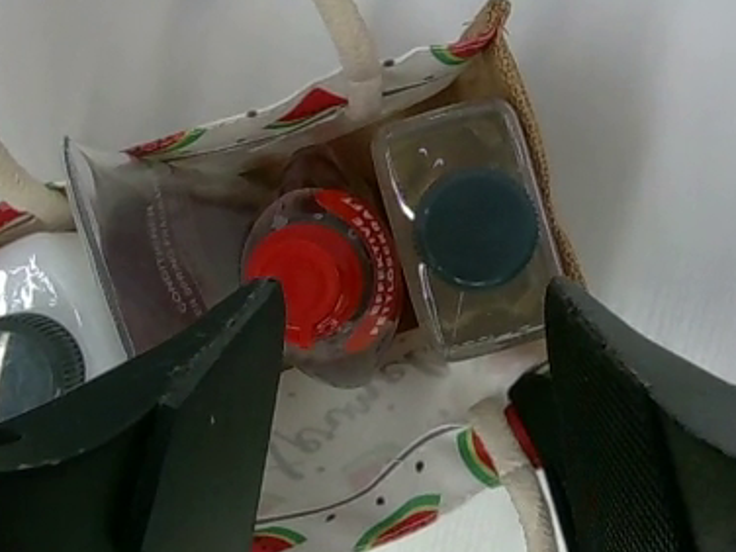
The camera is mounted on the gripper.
Operator: From the tips of the fingers, how far forward along the approach axis is the canvas bag at pixel (507, 85)?
Robot: around 9.6 centimetres
Operator: how far do the fingers have to go forward to get to the red bottle at pixel (310, 282)
Robot: around 2.1 centimetres
Operator: Align with the canvas bag at pixel (507, 85): left or right?
Robot: right
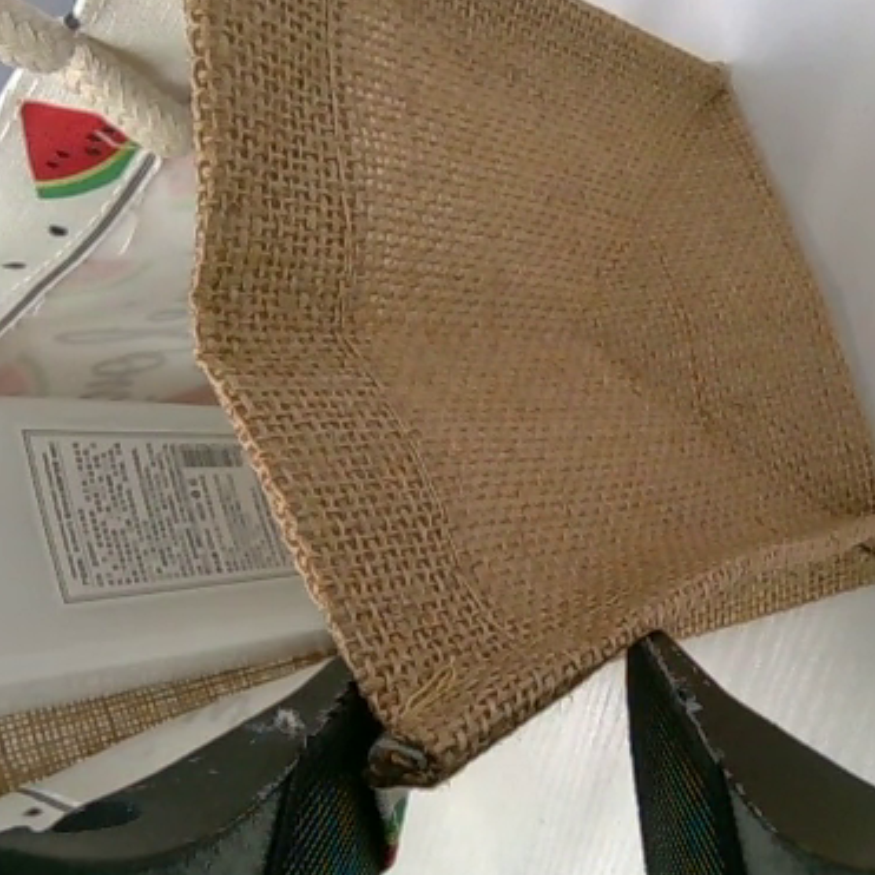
Operator: From the tips of the fingers, how far forward along the approach axis is the white bottle at pixel (41, 560)?
Robot: around 5.3 centimetres
Operator: Align with the white bottle at pixel (41, 560): left or right?
Robot: left
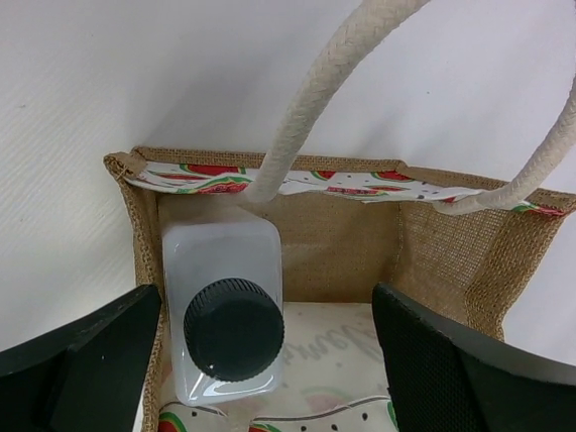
Operator: From the tips of the fingers, how far forward along the approach axis is the white bottle at pixel (222, 252)?
Robot: around 0.9 centimetres
Operator: Align with the white bottle at pixel (222, 252): left or right?
Robot: left
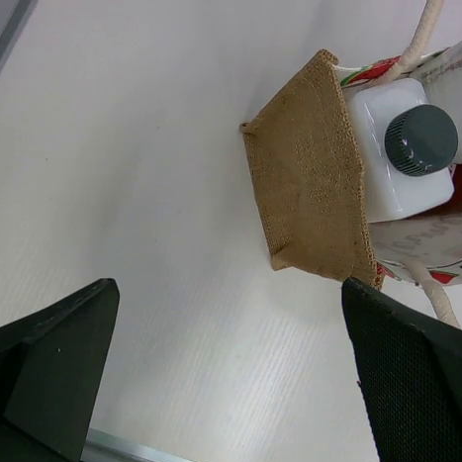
Operator: From the tips of the fingers, how far forward along the approach axis is the canvas bag at pixel (313, 168)?
Robot: around 12.7 centimetres
Operator: Align with the canvas bag at pixel (313, 168): left or right?
Robot: right
